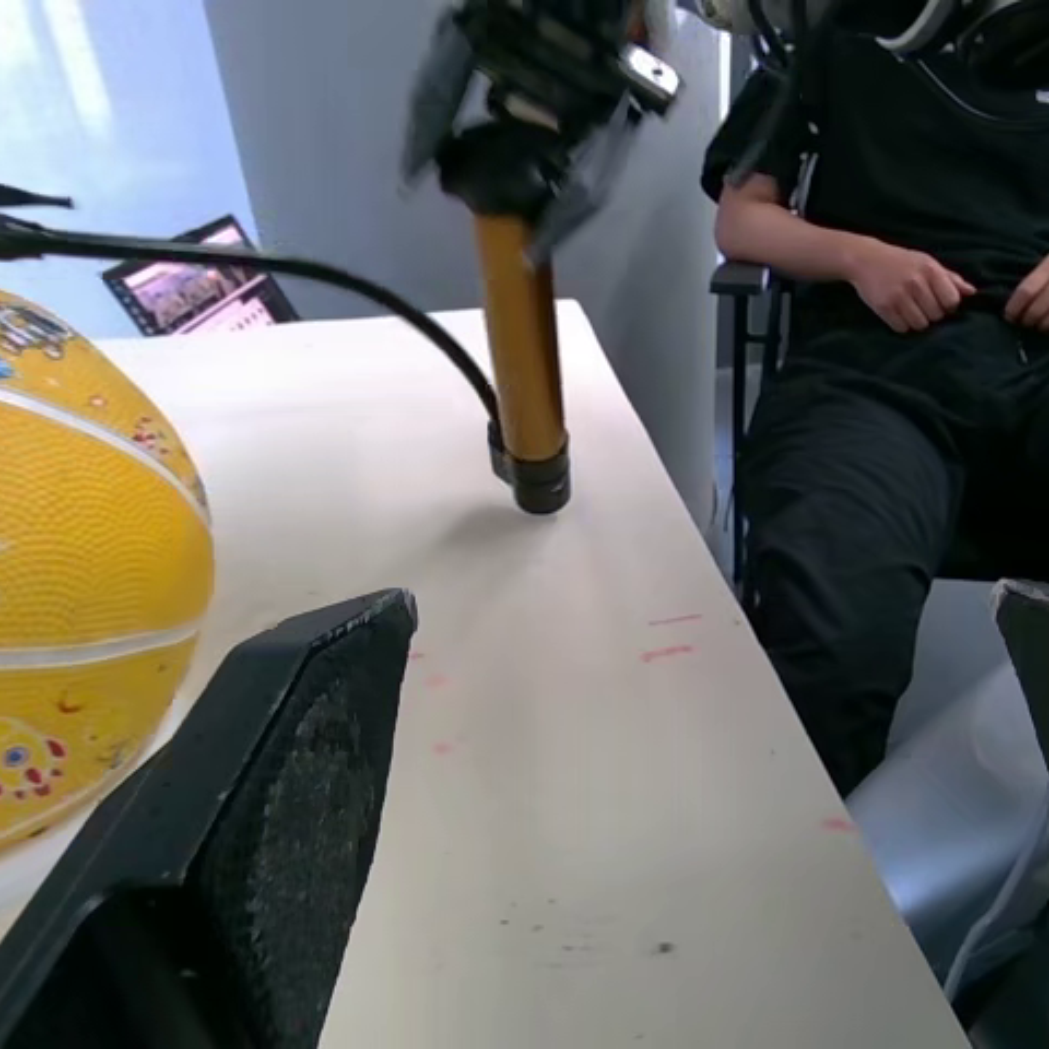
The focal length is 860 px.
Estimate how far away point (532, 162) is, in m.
0.29
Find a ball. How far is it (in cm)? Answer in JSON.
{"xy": [71, 551], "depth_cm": 21.3}
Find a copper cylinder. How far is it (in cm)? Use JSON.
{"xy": [523, 337], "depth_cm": 35.6}
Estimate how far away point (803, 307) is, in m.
1.04
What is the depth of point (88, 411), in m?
0.23
